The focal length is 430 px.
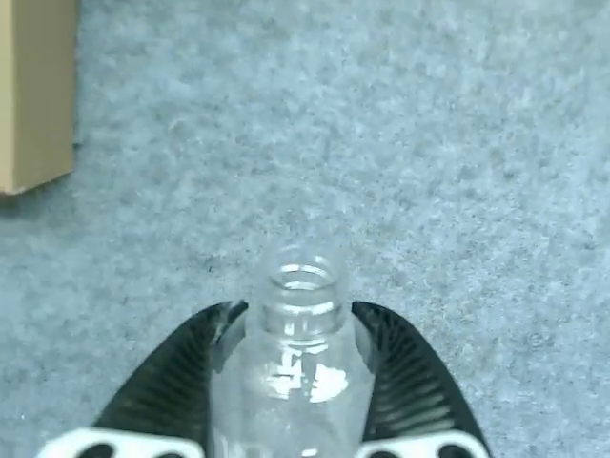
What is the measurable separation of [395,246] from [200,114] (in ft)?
0.304

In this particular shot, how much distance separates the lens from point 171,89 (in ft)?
0.514

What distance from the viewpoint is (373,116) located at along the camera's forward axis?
6.41 inches

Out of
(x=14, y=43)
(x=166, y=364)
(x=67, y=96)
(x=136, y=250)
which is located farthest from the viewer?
(x=136, y=250)

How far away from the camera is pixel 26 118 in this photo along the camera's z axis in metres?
0.128

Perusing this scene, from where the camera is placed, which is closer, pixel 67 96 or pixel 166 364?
pixel 166 364

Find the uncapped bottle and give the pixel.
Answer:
[300, 358]

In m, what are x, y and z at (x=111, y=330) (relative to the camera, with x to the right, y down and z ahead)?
(-0.087, 0.043, 0.184)

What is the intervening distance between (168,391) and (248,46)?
0.390ft

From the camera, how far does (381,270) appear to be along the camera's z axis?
181 millimetres

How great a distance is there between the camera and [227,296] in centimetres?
18.2

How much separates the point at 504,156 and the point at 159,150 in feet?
0.437

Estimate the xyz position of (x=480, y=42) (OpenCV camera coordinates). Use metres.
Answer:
(0.060, -0.068, 0.158)

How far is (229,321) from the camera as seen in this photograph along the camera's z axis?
0.110 metres

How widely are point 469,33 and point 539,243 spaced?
89 mm

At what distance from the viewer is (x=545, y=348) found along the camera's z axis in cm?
19.6

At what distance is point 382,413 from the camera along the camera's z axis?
84mm

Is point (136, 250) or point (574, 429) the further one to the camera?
point (574, 429)
